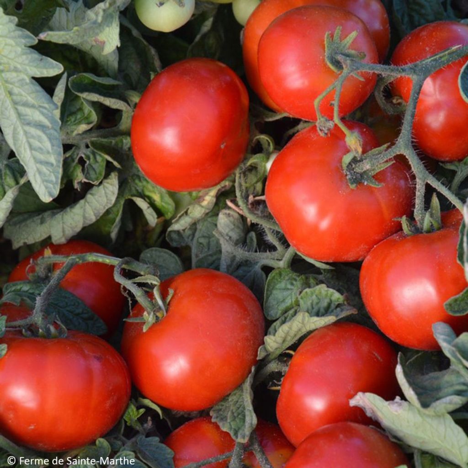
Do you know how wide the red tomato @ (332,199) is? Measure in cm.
The span of the red tomato @ (332,199) from edge to edge is 7.1 cm.
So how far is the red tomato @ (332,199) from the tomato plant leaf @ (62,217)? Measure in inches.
Between the red tomato @ (332,199) and the tomato plant leaf @ (62,217), the distance is 7.2 in.
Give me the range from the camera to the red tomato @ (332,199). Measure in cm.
From the lens, the red tomato @ (332,199) is about 50.0 cm away.
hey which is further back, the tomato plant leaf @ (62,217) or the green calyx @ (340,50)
When the tomato plant leaf @ (62,217) and the green calyx @ (340,50) are compared by camera distance, the farther is the tomato plant leaf.
